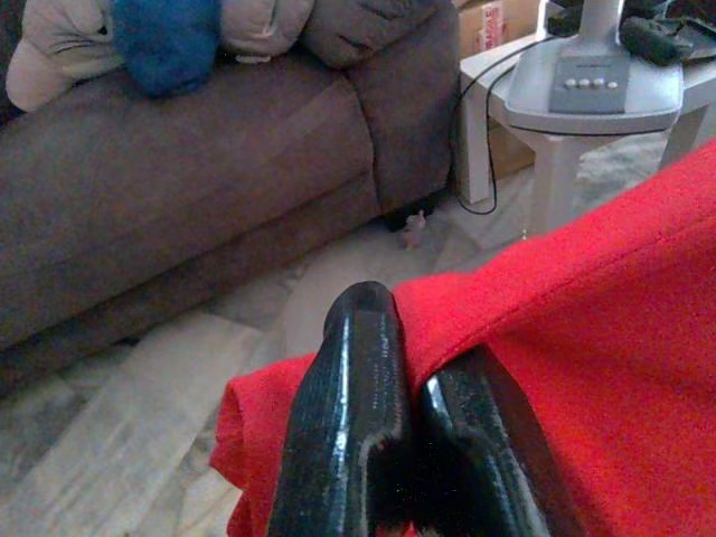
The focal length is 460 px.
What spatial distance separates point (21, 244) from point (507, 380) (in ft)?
2.736

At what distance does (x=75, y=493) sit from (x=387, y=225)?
78.6 centimetres

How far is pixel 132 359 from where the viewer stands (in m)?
0.949

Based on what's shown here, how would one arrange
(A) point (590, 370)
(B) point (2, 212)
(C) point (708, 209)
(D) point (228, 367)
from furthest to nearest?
(D) point (228, 367) > (B) point (2, 212) > (A) point (590, 370) > (C) point (708, 209)

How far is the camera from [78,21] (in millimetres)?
811

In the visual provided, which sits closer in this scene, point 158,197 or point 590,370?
point 590,370

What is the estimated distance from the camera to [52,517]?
0.783 m

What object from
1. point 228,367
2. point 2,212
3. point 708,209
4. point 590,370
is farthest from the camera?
point 228,367

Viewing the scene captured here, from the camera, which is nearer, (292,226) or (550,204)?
(550,204)

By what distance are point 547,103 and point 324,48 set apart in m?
0.346

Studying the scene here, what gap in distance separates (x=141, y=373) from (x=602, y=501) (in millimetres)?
984

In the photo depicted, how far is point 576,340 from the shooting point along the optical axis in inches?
3.35

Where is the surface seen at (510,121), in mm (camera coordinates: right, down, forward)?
(220, -216, 654)

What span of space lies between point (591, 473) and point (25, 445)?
1093 millimetres

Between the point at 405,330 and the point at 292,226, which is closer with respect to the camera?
the point at 405,330

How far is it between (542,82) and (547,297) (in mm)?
688

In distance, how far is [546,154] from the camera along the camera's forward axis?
25.95 inches

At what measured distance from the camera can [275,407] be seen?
0.091 meters

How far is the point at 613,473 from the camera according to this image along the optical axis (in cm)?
8.8

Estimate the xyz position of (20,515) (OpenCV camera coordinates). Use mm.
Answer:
(-595, 431, 797)

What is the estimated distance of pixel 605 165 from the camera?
3.348ft

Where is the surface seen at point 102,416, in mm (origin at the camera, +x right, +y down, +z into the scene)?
(-501, 286, 879)

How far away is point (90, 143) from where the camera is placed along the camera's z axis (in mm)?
723
